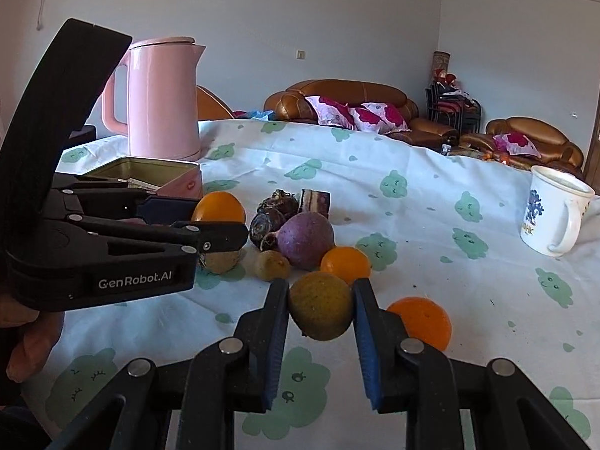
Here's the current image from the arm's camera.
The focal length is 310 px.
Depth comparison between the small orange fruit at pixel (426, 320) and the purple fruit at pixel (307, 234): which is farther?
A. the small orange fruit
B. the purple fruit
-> B. the purple fruit
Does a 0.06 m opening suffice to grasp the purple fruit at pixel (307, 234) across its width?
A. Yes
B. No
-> A. Yes
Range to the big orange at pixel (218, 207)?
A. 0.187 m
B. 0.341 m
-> A. 0.187 m
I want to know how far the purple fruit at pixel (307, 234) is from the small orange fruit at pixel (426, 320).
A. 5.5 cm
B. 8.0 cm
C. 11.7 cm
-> C. 11.7 cm
